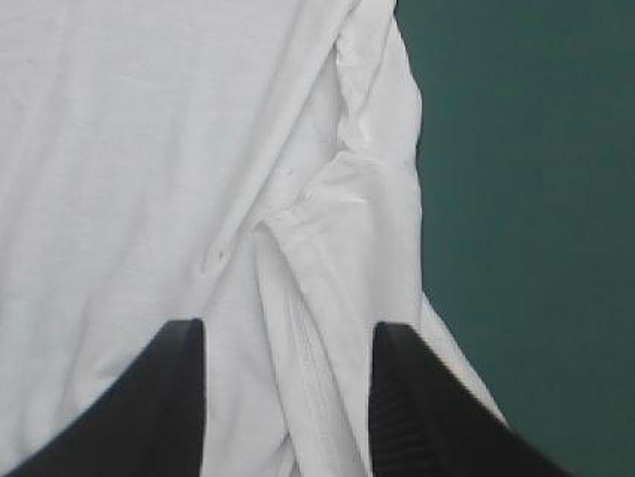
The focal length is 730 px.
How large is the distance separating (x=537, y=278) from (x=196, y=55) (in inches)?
9.73

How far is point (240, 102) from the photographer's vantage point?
0.452m

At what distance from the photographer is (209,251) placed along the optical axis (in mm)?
423

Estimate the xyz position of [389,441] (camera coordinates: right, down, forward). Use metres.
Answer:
(0.010, 0.028, 0.107)

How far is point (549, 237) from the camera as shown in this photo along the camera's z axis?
0.414 metres

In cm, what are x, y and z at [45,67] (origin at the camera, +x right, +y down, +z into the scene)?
(-18.0, -11.3, 47.3)

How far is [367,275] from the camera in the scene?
0.410 m

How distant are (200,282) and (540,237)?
0.191m

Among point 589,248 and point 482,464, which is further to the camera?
point 589,248

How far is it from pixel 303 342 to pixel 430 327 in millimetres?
68

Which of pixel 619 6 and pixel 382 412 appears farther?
pixel 619 6

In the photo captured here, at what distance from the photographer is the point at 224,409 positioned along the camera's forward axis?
0.397 m

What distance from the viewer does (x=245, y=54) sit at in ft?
1.516

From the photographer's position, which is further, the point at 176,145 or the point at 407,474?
the point at 176,145

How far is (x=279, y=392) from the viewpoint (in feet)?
1.286

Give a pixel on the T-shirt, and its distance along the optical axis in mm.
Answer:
[72,157], 451 mm

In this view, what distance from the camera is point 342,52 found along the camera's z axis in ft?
1.489

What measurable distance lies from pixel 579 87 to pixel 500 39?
0.054 m
